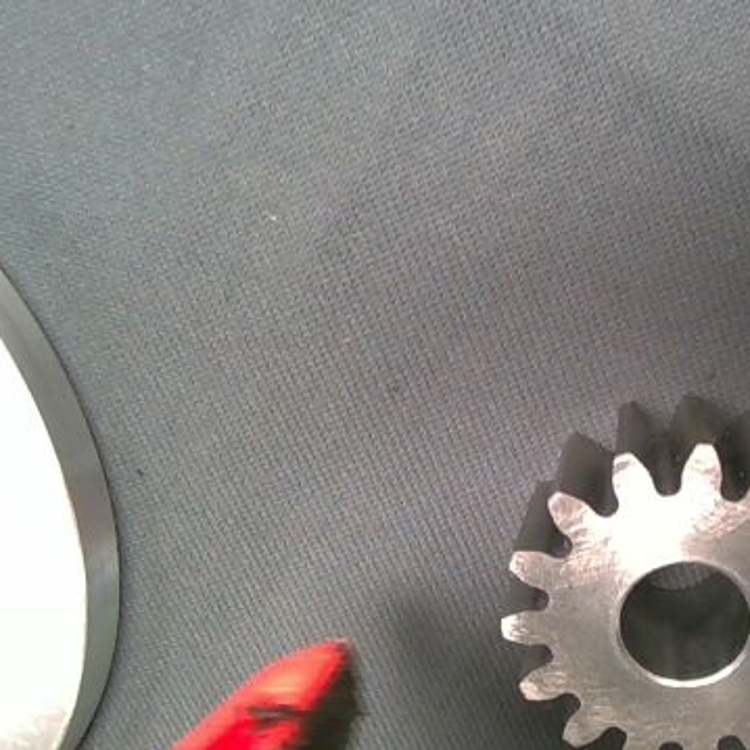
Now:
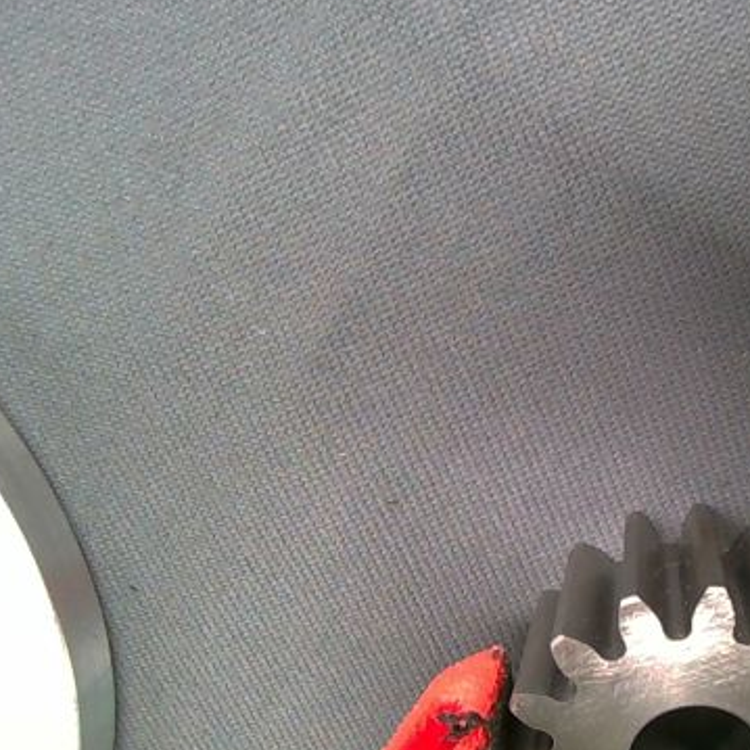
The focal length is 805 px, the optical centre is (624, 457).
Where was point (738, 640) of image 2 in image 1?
[725, 497]
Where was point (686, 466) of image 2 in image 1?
[674, 358]
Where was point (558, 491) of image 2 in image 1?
[552, 381]
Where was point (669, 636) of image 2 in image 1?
[660, 492]
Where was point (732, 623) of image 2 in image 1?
[719, 480]
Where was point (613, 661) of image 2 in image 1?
[607, 517]
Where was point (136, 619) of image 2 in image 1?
[143, 503]
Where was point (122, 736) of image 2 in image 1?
[125, 621]
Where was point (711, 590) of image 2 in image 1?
[700, 447]
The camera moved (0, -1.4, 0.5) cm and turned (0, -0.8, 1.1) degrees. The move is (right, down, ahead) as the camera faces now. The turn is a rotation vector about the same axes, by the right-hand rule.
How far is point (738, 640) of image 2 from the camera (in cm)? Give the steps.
Same point in image 1: (725, 497)
Lens distortion: small
Corrected for the turn = (725, 497) rotated by (0, 0.8, -1.1) degrees = (737, 495)
Disparity in y = 495 - 640 = -145 px
Pixels from centre = 495 - 457 = 38 px
Depth = (focal length * move down - pixels from centre * move ahead) / disparity = (805 * (-1.4) - 38 * 0.5) / (-145) = (-1127 - 19) / (-145) = -1146 / (-145) = 7.9 cm
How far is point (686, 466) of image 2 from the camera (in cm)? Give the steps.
Same point in image 1: (674, 358)
Lens distortion: small
Corrected for the turn = (674, 358) rotated by (0, 0.8, -1.1) degrees = (683, 357)
Disparity in y = 357 - 466 = -109 px
Pixels from centre = 357 - 457 = -100 px
Depth = (focal length * move down - pixels from centre * move ahead) / disparity = (805 * (-1.4) - (-100) * 0.5) / (-109) = (-1127 - (-50)) / (-109) = -1077 / (-109) = 9.9 cm
